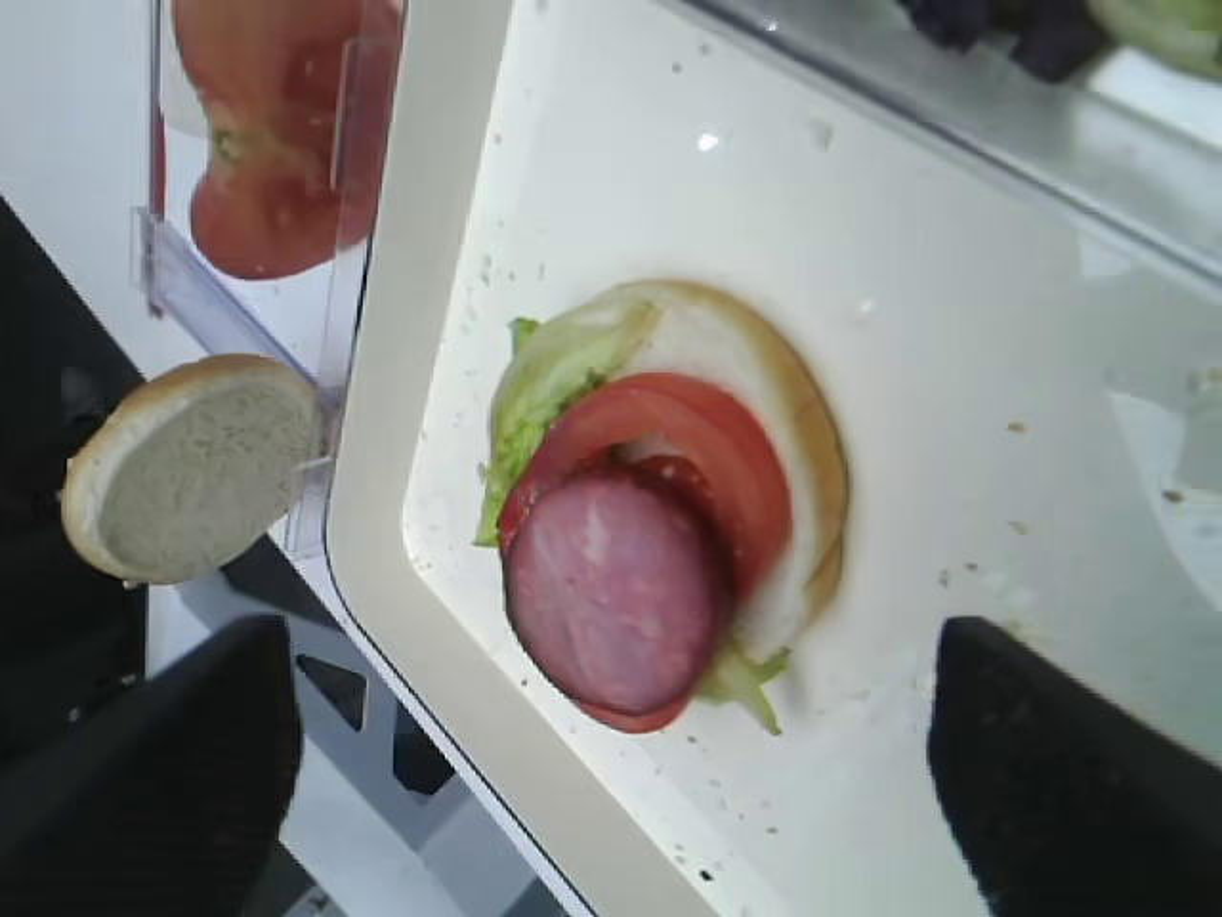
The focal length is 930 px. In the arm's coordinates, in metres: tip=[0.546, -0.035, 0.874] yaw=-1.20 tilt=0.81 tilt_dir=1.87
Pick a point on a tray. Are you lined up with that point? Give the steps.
Tray: at (1007, 363)
Spot straight below the gripper: (962, 497)
Error right in the picture ≈ 0.004 m
Error up in the picture ≈ 0.027 m
Picture right, in the arm's axes = (cos(yaw), sin(yaw)) = (cos(-1.20), sin(-1.20)) = (0.362, -0.932)
Picture up, in the arm's axes = (-sin(yaw), cos(yaw)) = (0.932, 0.362)
Move = error right × picture right + error up × picture up = 0.004 × (0.362, -0.932) + 0.027 × (0.932, 0.362) = (0.027, 0.006) m
Goal = tip + move = (0.546, -0.035) + (0.027, 0.006) = (0.573, -0.029) m
Length of the move = √(0.027² + 0.006²) = 0.028 m
Lined up (within 0.02 m)? 0.028 ≥ 0.02, so no
